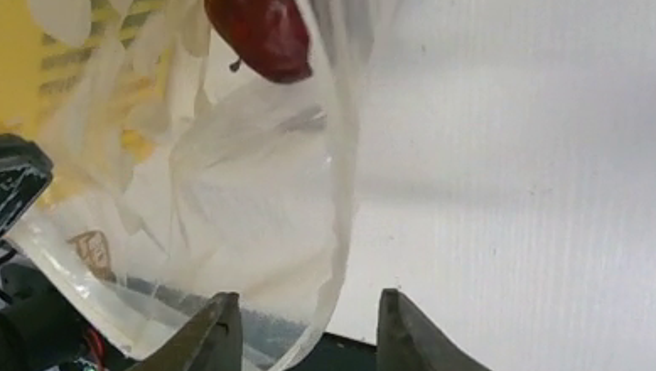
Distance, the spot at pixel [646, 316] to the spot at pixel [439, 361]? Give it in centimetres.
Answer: approx 26.9 cm
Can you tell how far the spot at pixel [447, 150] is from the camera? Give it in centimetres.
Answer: Looks like 37.4 cm.
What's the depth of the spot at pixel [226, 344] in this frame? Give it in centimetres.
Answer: Estimated at 12.3 cm.
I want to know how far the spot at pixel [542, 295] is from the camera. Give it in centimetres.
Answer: It's roughly 36.4 cm from the lens.
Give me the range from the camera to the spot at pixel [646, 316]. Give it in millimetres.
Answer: Roughly 338 mm from the viewpoint.
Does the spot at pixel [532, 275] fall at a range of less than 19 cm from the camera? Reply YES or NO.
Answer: NO
